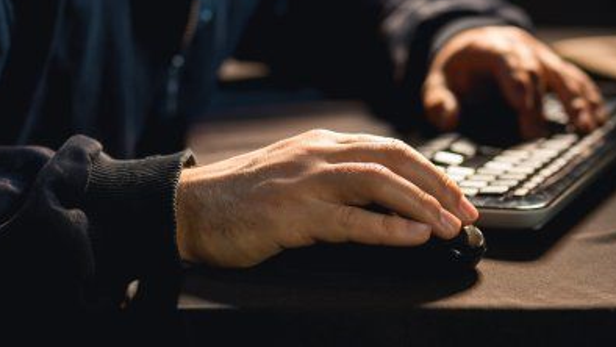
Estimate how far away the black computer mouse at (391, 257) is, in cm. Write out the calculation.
Edges: (270, 264), (484, 238)
Physical size ≈ 12.1 cm
Size in pixels = √((484 − 270)² + (264 − 238)²) = 216 px
Focal length ≈ 1570 px
Distance from the camera = focal length × physical size ÷ size in pixels = 1570 × 12.1 ÷ 216 = 87.9 cm
